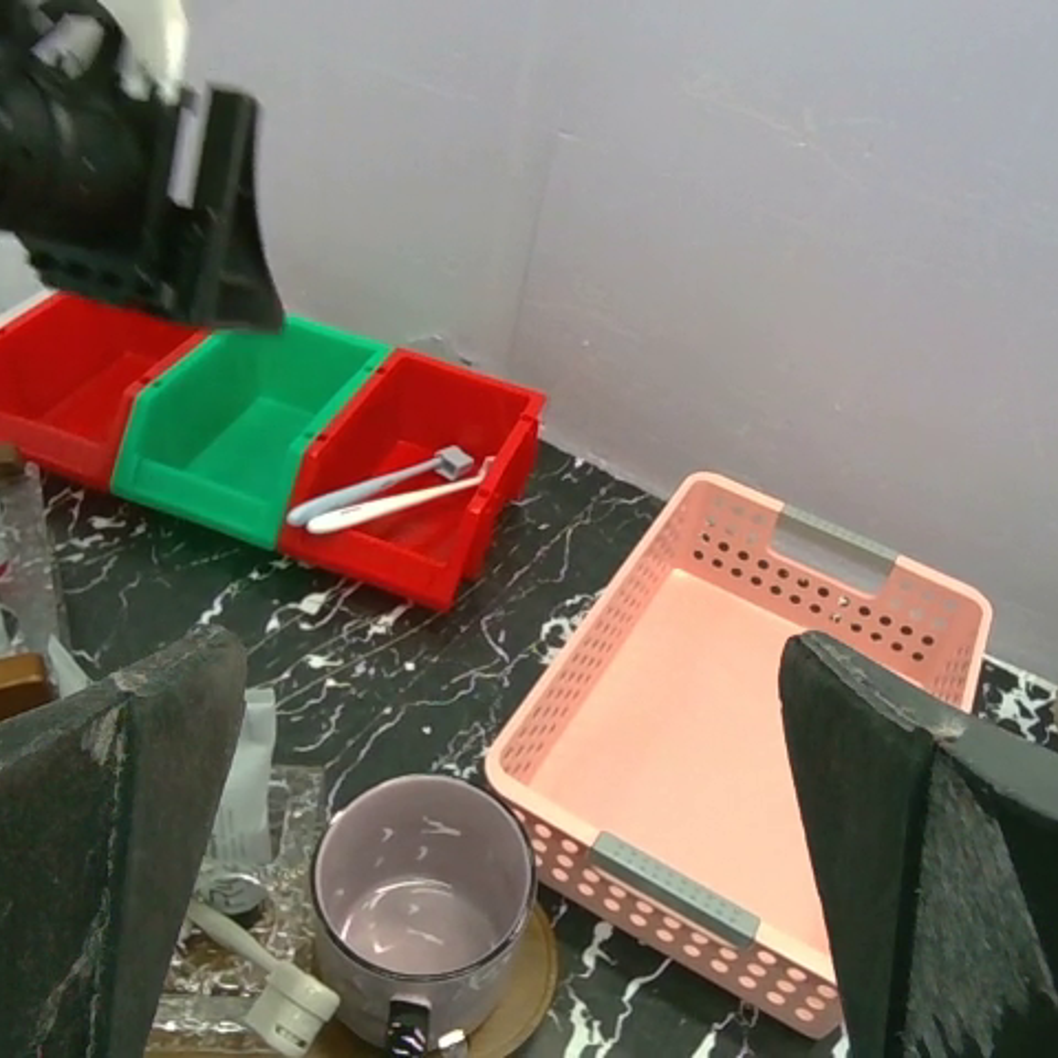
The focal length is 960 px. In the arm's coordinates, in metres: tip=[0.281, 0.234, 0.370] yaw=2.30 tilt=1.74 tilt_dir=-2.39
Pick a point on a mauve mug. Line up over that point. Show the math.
Mauve mug: at (422, 900)
Where the gripper would land: below the picture
Error right in the picture: about -0.012 m
Error up in the picture: about 0.129 m
Picture right, in the arm's axes = (cos(yaw), sin(yaw)) = (cos(2.30), sin(2.30)) = (-0.666, 0.746)
Picture up, in the arm's axes = (-sin(yaw), cos(yaw)) = (-0.746, -0.666)
Move = error right * picture right + error up * picture up = -0.012 * (-0.666, 0.746) + 0.129 * (-0.746, -0.666) = (-0.088, -0.095) m
Goal = tip + move = (0.281, 0.234) + (-0.088, -0.095) = (0.193, 0.139) m
Length of the move = sqrt((-0.088)^2 + (-0.095)^2) = 0.129 m
Lined up before moving (within 0.02 m)? 0.129 >= 0.02, so no
